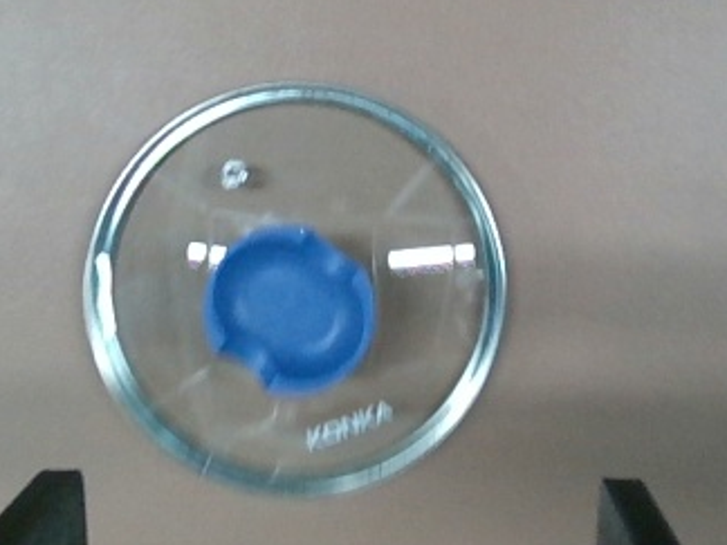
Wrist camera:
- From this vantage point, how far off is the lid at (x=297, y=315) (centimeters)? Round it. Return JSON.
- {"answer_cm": 32}
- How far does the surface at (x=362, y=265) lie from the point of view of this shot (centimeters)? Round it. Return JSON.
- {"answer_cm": 37}
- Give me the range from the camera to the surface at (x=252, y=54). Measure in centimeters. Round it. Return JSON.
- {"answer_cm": 36}
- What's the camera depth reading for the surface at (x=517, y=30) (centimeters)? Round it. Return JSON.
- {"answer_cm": 36}
